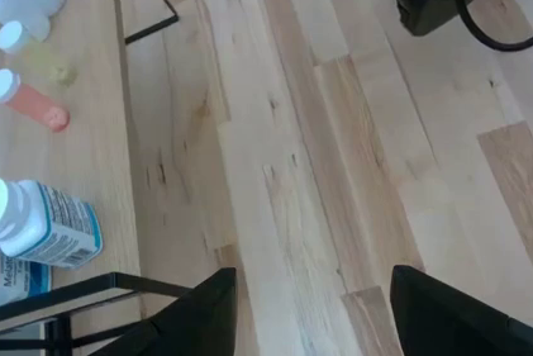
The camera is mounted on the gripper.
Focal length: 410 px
<question>The small bottle seen at (9,91) — how much sideways and how much up or down to line up in inches? Answer in a sentence.</question>
<answer>Go 8.6 inches to the left and 1.5 inches up.</answer>
<question>What distance is the white-capped medicine bottle seen at (20,214) from the robot's fingertips in inches? Tell me briefly.</question>
<answer>Approximately 9.0 inches.</answer>
<question>How much approach distance remains between the fingertips and the small bottle seen at (9,91) in inches? Tell me briefly.</question>
<answer>9.2 inches along the approach axis.</answer>
